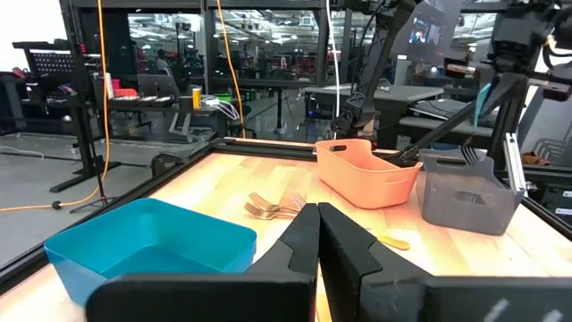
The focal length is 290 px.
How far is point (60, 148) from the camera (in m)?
3.517
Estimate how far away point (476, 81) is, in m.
0.475
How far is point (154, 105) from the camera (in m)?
2.046
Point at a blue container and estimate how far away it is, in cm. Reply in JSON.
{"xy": [152, 237], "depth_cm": 39.4}
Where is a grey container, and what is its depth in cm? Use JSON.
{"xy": [467, 202], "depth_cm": 46.1}
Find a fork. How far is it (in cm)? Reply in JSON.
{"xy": [263, 215], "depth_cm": 48.4}
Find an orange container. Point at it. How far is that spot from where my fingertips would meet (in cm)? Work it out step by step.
Where the fingertips would meet: at (315, 214), depth ≈ 11.0 cm
Orange container: at (372, 182), depth ≈ 49.7 cm
Ahead = object depth - fingertip depth = 49.7 - 11.0 = 38.7 cm
Right of the fingertips ≈ 13.3 cm
Down from the fingertips ≈ 1.3 cm
Distance = √(ahead² + right² + down²) = √(38.7² + 13.3² + 1.3²) = 40.9 cm
